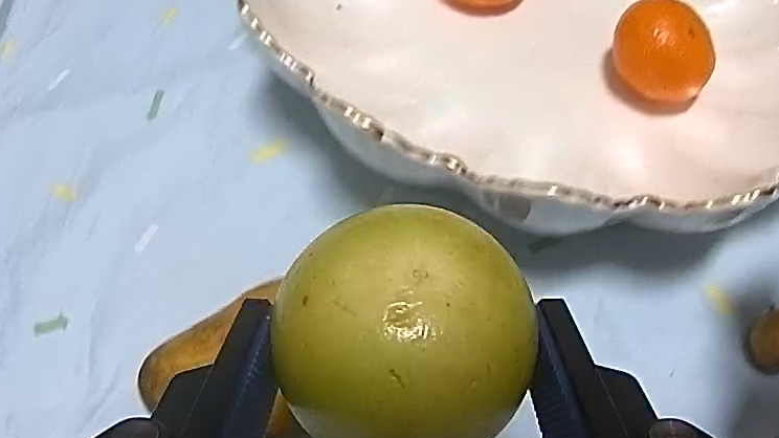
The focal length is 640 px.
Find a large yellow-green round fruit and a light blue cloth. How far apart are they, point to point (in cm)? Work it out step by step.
Large yellow-green round fruit: at (406, 320), depth ~ 9.0 cm
Light blue cloth: at (127, 169), depth ~ 25.7 cm
Difference in the image plane ~ 11.9 cm
Depth difference = 25.7 - 9.0 = 16.7 cm
Total distance = sqrt(difference in the image plane**2 + depth difference**2) = sqrt(11.9**2 + 16.7**2) = 20.5 cm
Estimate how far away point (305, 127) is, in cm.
27.2
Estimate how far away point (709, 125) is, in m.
0.259
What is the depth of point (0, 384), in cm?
19.6
